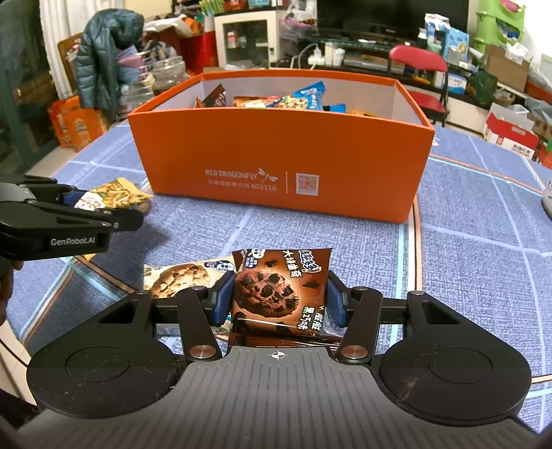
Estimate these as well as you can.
How far back from the lens is pixel (153,127)? Answer in inches. A rough figure will do.
=> 9 inches
Pixel (230,204) or pixel (394,283), farther from camera?
=> pixel (230,204)
Which object, pixel (451,144) or pixel (284,47), has more distance to the camera?
=> pixel (284,47)
Say the depth of pixel (363,16). Answer in inches. A rough figure will do.
=> 49 inches
Measure the straight-line distance from pixel (153,127) to pixel (394,283). Answer in inches. A rough figure will do.
=> 10 inches
